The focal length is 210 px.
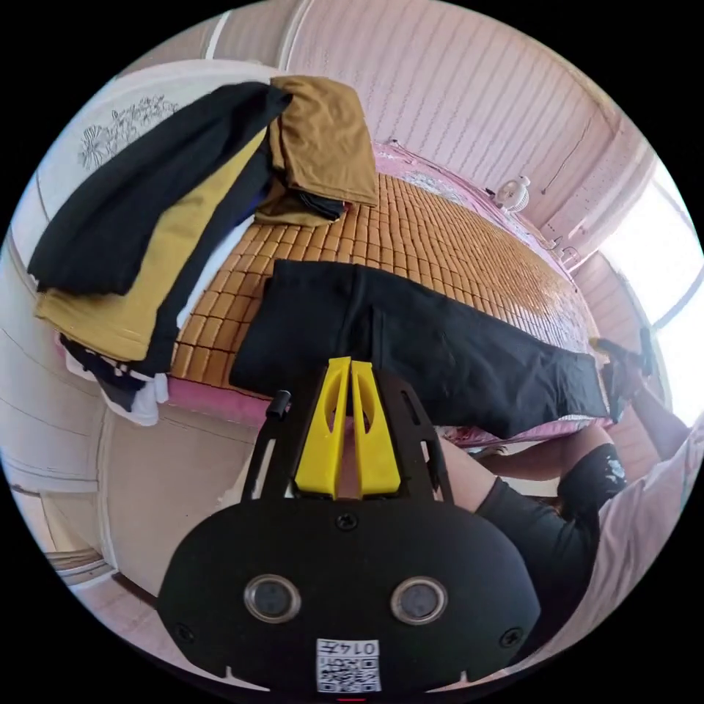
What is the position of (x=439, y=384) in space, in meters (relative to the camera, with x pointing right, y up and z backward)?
(0.109, -0.032, -0.249)

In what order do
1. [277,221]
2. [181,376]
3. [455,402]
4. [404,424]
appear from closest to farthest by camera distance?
[404,424]
[181,376]
[455,402]
[277,221]

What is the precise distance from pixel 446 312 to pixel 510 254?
0.587 meters

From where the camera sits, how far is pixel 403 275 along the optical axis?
1.082 feet

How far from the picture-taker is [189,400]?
215 millimetres

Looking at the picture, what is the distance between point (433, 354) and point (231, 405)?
261 millimetres

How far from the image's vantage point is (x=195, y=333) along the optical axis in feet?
0.702

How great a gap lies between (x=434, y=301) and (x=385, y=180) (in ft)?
2.019

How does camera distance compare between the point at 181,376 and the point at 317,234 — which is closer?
the point at 181,376

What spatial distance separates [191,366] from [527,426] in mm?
488

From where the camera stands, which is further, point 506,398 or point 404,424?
point 506,398

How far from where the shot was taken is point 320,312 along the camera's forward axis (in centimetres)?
23.9

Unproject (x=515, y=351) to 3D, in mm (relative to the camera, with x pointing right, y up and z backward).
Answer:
(303, 14, -321)

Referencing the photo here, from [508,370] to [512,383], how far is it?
0.081ft

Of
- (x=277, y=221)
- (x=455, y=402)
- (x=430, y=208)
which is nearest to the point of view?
(x=455, y=402)

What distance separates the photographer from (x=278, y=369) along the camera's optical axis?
0.676ft

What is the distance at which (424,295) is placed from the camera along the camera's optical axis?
289mm

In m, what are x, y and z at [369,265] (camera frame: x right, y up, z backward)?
(0.025, 0.154, -0.321)

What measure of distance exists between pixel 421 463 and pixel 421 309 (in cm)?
24.7

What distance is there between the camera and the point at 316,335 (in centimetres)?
22.7

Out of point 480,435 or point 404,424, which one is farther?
point 480,435

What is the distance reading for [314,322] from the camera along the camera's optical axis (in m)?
0.233

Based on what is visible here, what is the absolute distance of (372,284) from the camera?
10.50 inches
